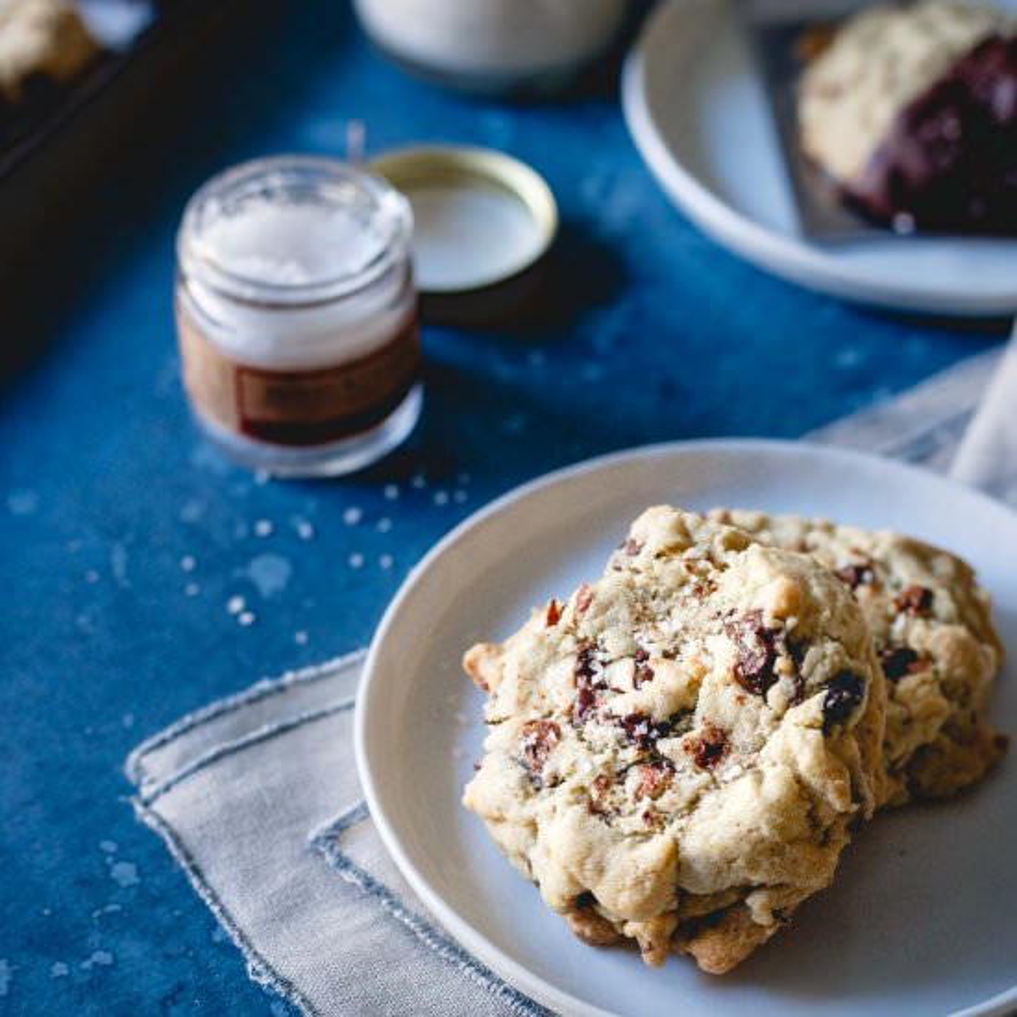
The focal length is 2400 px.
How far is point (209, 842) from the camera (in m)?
0.50
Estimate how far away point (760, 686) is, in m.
0.45
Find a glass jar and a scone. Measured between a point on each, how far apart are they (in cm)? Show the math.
Glass jar: at (298, 315), depth ≈ 53.8 cm
Scone: at (683, 742), depth ≈ 44.8 cm
Difference in the image plane ≈ 11.8 cm
Depth difference = 53.8 - 44.8 = 9.0 cm
Straight-line distance = √(difference in the image plane² + depth difference²) = √(11.8² + 9.0²) = 14.8 cm
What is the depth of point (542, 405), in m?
0.59
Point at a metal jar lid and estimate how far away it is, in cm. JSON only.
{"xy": [472, 226], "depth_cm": 61.8}
